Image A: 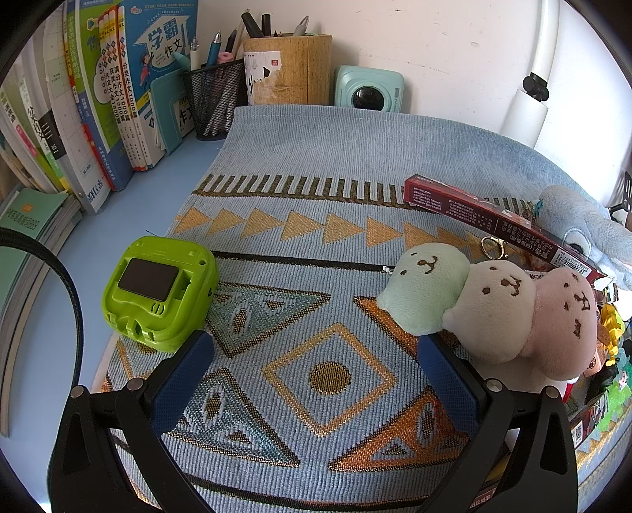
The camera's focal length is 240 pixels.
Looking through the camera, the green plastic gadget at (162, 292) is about 11.0 centimetres away.
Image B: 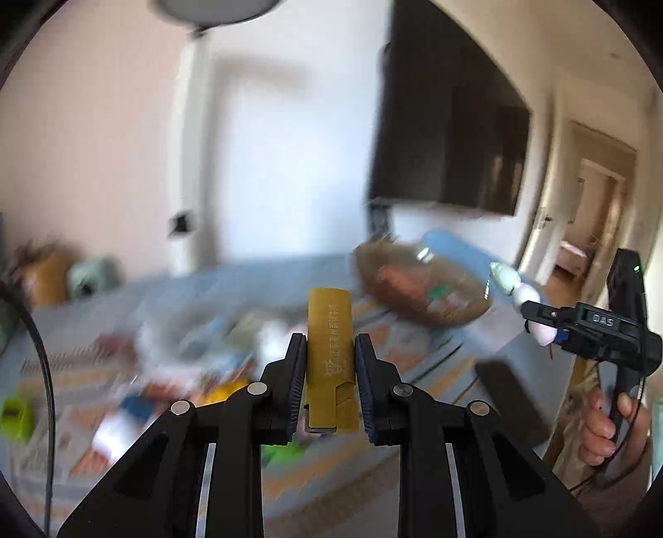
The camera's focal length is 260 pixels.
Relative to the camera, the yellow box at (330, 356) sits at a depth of 11.0 centimetres.
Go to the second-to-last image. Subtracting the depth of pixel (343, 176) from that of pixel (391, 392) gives -9.1 centimetres.
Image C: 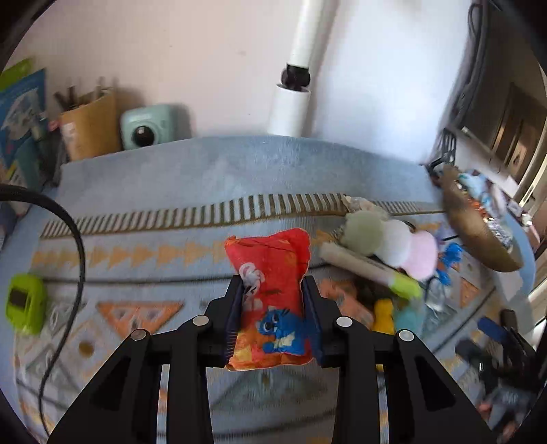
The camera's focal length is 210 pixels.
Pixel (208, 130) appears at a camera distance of 30.3 centimetres.
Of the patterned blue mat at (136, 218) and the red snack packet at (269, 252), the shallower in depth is the red snack packet.
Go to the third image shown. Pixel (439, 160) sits 37.5 centimetres from the camera.
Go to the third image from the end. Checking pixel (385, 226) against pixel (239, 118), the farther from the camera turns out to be pixel (239, 118).
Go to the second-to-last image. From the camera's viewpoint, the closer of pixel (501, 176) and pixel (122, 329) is pixel (122, 329).
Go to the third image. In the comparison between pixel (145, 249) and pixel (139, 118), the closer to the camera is pixel (145, 249).
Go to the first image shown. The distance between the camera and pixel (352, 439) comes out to 8.7 centimetres.
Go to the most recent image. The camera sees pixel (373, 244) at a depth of 19.1 centimetres.
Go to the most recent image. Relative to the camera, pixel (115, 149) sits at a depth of 22.2 centimetres.
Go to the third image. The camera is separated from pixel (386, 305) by 14.4 centimetres.
